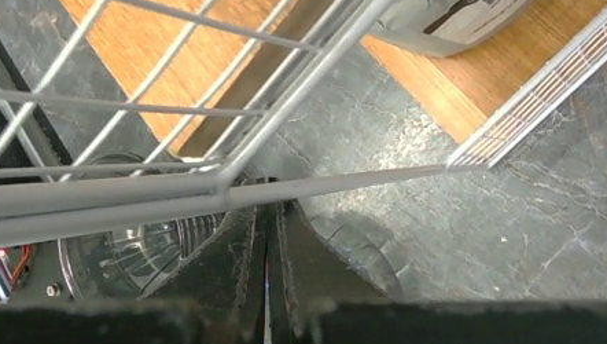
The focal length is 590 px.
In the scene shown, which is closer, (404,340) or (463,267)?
(404,340)

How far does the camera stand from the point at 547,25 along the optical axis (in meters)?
0.29

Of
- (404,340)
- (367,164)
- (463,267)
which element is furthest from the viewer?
(367,164)

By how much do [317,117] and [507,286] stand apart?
143mm

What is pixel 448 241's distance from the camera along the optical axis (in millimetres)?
331

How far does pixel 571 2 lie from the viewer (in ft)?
0.92

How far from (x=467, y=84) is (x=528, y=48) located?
0.111 ft

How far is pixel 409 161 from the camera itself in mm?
340

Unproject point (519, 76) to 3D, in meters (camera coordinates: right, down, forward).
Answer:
(0.107, -0.048, 0.295)

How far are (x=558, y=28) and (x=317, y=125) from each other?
146 millimetres

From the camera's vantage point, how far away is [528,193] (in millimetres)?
309

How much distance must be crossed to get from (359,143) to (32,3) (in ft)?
1.11

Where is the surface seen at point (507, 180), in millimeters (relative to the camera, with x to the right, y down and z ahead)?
(106, 4, 314)

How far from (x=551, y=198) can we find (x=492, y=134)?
0.04 metres

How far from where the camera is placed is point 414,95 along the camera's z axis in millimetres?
327

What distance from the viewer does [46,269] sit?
48.7 cm

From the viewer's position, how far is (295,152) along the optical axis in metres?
0.38

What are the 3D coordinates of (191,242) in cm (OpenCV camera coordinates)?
(-7.9, 4.9, 42.1)

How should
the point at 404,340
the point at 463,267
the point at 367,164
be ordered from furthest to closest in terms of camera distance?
the point at 367,164 > the point at 463,267 > the point at 404,340

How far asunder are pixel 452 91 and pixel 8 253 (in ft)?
1.30

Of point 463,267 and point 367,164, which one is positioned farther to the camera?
point 367,164

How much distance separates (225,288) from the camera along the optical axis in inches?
3.25
